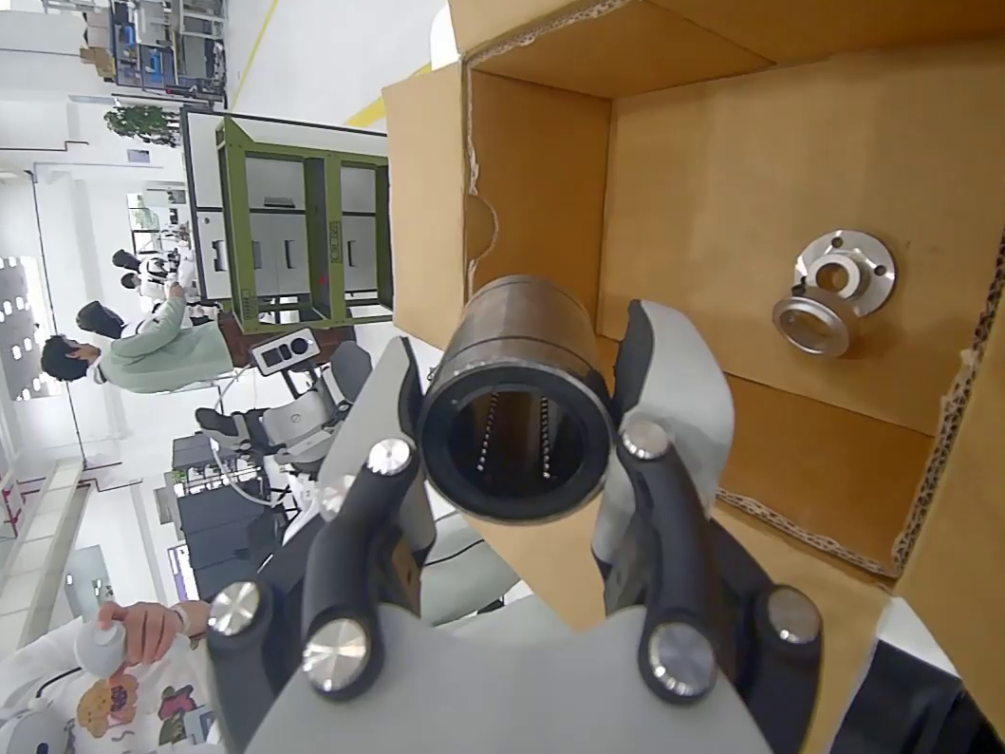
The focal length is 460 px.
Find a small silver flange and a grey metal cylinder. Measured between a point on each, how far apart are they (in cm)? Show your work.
Small silver flange: pixel (853, 255), depth ≈ 27.1 cm
Grey metal cylinder: pixel (516, 412), depth ≈ 12.3 cm
Difference in the image plane ≈ 22.1 cm
Depth difference = 27.1 - 12.3 = 14.8 cm
Straight-line distance = √(difference in the image plane² + depth difference²) = √(22.1² + 14.8²) = 26.6 cm
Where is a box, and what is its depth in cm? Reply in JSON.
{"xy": [710, 67], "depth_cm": 30.1}
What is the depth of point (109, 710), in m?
0.510
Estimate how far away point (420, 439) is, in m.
0.104
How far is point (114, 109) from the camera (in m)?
5.090
